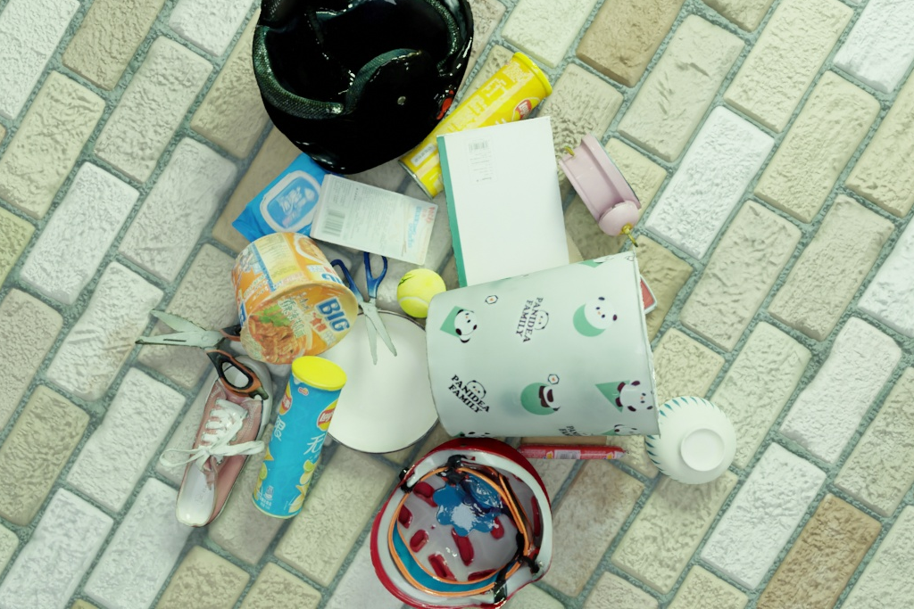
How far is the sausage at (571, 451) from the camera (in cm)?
109.0
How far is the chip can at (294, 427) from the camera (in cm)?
105.9
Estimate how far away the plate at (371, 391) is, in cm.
110.1
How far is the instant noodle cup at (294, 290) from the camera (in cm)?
104.1
